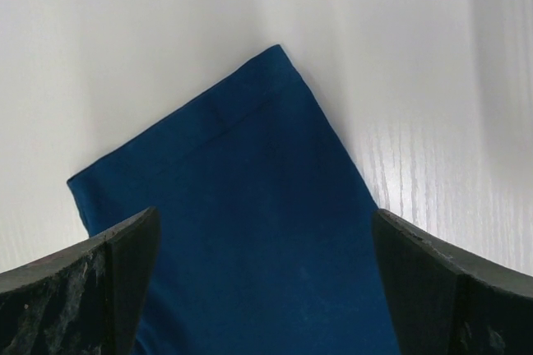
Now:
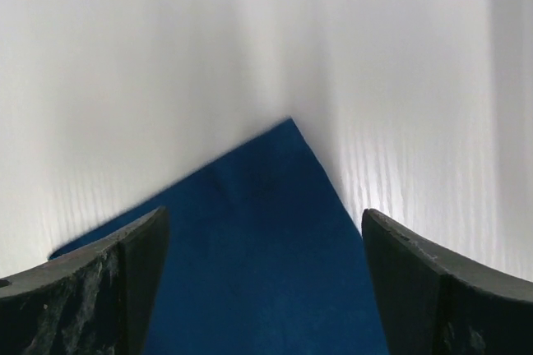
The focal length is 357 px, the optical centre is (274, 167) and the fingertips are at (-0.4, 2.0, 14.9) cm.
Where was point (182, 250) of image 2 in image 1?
[185, 172]
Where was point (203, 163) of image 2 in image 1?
[202, 89]
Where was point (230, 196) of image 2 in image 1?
[226, 119]
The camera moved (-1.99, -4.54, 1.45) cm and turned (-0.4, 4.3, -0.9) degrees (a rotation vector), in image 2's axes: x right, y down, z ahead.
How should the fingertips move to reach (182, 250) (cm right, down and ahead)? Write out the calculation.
Match in image 1: (185, 172)
Lens distortion: small
With the camera's turn undone = (185, 172) rotated by (0.4, -4.3, 0.9) degrees = (156, 168)
Parallax in y = 168 - 250 = -82 px
Pixels from centre = 168 - 167 = 1 px
Depth = (focal length · move down - pixels from centre · move ahead) / parallax = (357 · (-4.54) - 1 · 1.45) / (-82) = (-1620.78 - 1.45) / (-82) = -1622.23 / (-82) = 19.8 cm
Right of the camera = (x - centre x) · depth / focal length = (182 - 274) · 19.8 / 357 = -5.1 cm
Down from the camera = (y - centre y) · depth / focal length = (250 - 167) · 19.8 / 357 = 4.6 cm
From the fingertips = (right, down, depth) - fingertips = (-5.1, 4.6, 19.8) - (-0.4, 2.0, 14.9) = (-4.7, 2.6, 4.9) cm
Between the fingers? no
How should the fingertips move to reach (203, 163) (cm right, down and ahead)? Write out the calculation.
Match in image 1: (202, 89)
Lens distortion: small
With the camera's turn undone = (202, 89) rotated by (0.4, -4.3, 0.9) degrees = (175, 84)
Parallax in y = 84 - 163 = -79 px
Pixels from centre = 84 - 167 = -83 px
Depth = (focal length · move down - pixels from centre · move ahead) / parallax = (357 · (-4.54) - (-83) · 1.45) / (-79) = (-1620.78 - (-120.35)) / (-79) = -1500.43 / (-79) = 19.0 cm
Right of the camera = (x - centre x) · depth / focal length = (203 - 274) · 19.0 / 357 = -3.8 cm
Down from the camera = (y - centre y) · depth / focal length = (163 - 167) · 19.0 / 357 = -0.2 cm
From the fingertips = (right, down, depth) - fingertips = (-3.8, -0.2, 19.0) - (-0.4, 2.0, 14.9) = (-3.4, -2.2, 4.1) cm
Between the fingers? no
